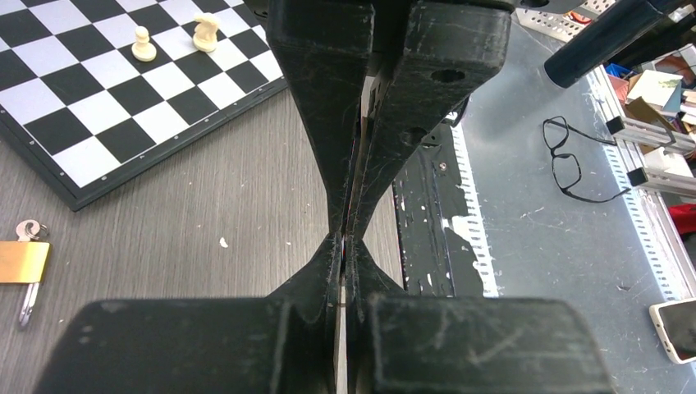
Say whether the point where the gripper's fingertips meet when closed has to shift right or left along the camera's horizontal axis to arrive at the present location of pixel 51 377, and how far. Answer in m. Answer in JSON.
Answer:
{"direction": "left", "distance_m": 0.022}

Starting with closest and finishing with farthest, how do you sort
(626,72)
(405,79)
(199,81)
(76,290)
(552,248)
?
(405,79) → (76,290) → (199,81) → (552,248) → (626,72)

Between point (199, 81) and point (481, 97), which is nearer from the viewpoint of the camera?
point (199, 81)

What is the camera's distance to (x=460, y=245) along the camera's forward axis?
17.22 inches

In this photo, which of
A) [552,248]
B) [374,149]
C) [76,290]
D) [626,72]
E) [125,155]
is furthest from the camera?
[626,72]

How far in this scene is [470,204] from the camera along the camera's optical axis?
473 millimetres

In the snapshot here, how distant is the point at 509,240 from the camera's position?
474 mm

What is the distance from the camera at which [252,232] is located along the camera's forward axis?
350 mm

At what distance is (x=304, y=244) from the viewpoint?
1.201 feet

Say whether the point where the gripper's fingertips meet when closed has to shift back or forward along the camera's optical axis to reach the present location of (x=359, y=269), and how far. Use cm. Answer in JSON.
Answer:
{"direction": "back", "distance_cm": 4.8}

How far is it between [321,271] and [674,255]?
761 millimetres

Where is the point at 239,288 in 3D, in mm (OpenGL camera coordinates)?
(-100, -83, -325)

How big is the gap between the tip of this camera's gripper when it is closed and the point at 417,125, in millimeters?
63

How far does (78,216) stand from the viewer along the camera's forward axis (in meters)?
0.298

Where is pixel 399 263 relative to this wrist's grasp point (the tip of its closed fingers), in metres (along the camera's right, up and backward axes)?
(0.061, -0.055, -0.251)

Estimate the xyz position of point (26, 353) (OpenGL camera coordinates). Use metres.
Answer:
(-0.231, -0.112, -0.253)

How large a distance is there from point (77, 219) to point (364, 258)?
0.975ft

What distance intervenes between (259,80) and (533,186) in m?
0.420

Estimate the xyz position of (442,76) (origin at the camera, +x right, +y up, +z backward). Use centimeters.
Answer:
(2.2, 2.8, -8.1)

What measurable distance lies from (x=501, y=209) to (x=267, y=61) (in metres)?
0.362

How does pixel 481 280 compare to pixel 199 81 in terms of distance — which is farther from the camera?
pixel 481 280

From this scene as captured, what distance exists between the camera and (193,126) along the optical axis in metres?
0.348

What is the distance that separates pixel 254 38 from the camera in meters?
0.420

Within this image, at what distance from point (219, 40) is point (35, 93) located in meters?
0.180

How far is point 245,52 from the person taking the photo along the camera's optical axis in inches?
16.05

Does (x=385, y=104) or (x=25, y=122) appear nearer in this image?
(x=385, y=104)

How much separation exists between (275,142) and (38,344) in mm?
265
